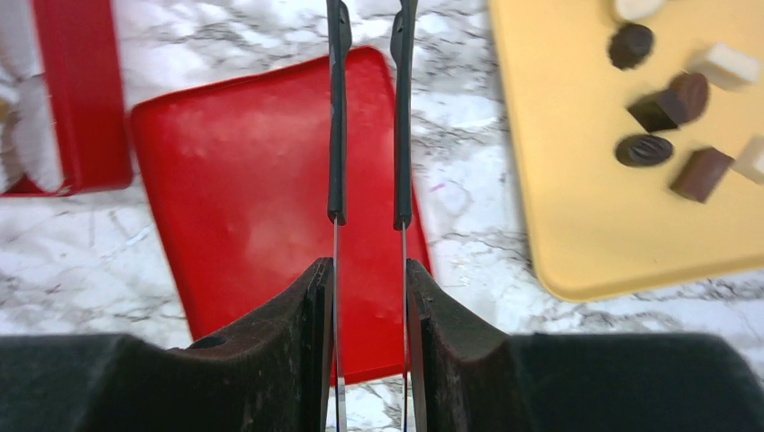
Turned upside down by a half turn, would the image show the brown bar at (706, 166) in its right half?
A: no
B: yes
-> A
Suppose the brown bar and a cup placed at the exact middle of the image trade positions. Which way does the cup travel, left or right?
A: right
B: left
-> A
